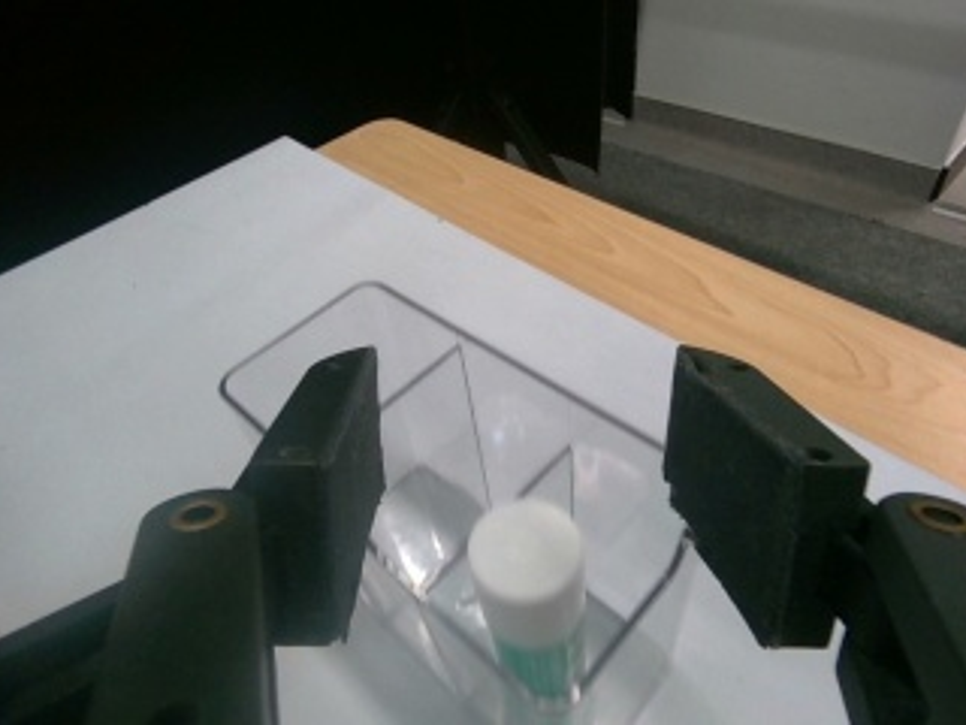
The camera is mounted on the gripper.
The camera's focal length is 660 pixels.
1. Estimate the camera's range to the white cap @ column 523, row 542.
About 144 mm
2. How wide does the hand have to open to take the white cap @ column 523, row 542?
About 24 mm
